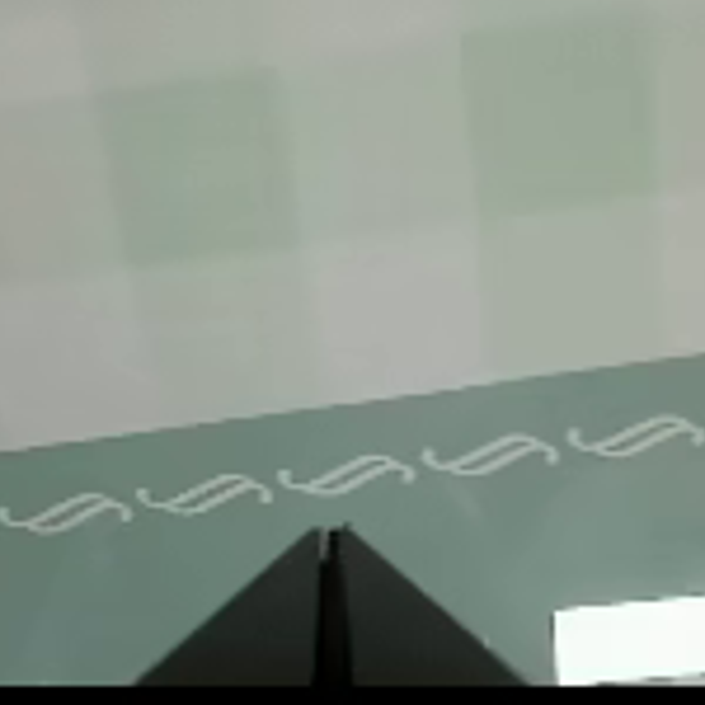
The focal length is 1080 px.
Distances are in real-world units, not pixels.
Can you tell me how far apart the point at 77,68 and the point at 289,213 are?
0.059m

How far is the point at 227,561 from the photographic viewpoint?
0.290m

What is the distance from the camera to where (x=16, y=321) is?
0.864 feet

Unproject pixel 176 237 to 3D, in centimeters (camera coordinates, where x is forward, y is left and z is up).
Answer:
(25.8, 4.3, 2.8)

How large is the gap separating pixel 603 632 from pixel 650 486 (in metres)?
0.046

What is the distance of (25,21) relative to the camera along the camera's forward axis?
23.9 cm

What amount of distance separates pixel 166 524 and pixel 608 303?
12.8 cm

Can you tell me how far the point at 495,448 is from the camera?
0.921 feet

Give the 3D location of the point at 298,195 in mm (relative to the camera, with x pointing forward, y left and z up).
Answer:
(256, 13, 38)

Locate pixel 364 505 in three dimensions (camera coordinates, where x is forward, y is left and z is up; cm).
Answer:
(28.7, -0.3, -4.1)

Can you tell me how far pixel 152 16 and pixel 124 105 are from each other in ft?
0.069

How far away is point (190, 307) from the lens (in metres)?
0.265

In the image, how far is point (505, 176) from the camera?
25.7 cm

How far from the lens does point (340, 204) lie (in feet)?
0.844

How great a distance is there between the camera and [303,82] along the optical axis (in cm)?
24.7

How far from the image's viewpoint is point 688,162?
0.259 metres

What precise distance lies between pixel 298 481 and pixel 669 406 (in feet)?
0.320

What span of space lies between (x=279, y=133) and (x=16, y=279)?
73 millimetres
